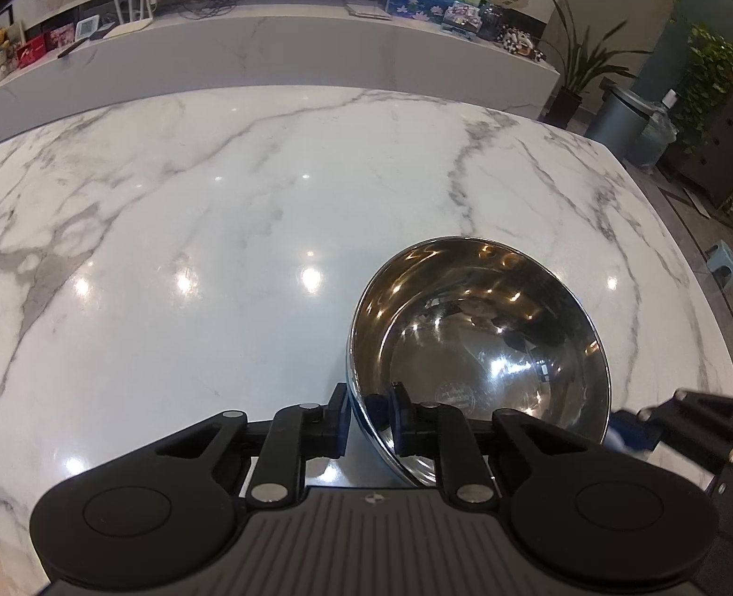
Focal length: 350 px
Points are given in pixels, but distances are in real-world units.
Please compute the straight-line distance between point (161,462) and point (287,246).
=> 18.7 cm
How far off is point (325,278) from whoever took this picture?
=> 22.7 cm
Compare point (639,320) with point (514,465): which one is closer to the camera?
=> point (514,465)
